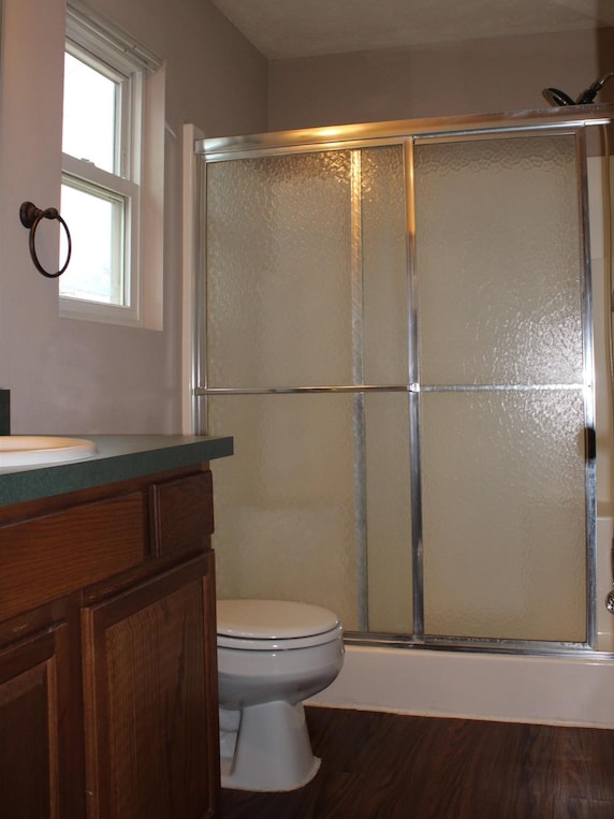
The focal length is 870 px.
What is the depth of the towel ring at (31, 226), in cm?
214.1
